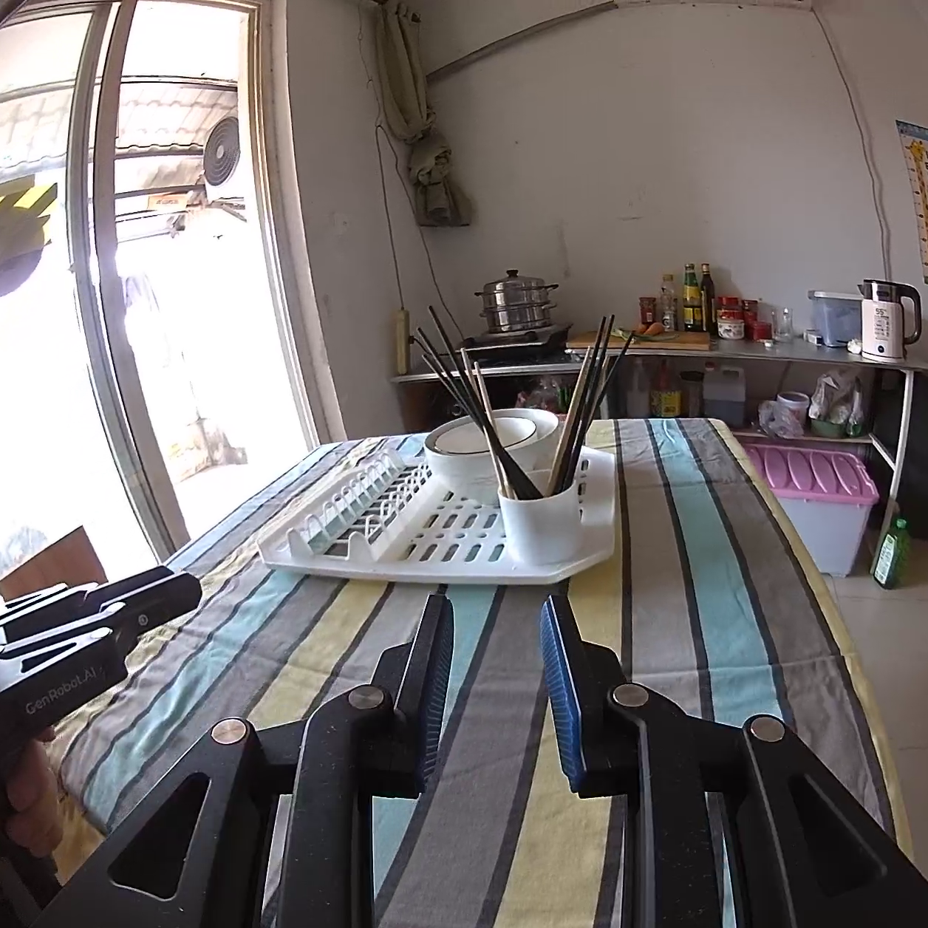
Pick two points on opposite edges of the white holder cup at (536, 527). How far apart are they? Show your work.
Physical size ≈ 6.3 cm
Edge pixels: (505, 533), (580, 520)
Size in pixels = √((580 − 505)² + (533 − 520)²) = 76 px
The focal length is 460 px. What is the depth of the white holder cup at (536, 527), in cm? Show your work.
Depth = focal length × physical size / size in pixels = 460 × 6.3 / 76 = 38.1 cm
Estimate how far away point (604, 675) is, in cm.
8.7
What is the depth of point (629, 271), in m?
1.508
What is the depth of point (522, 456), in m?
0.453
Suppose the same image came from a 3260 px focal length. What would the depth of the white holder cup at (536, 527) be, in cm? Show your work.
Depth = focal length × physical size / size in pixels = 3260 × 6.3 / 76 = 270.2 cm
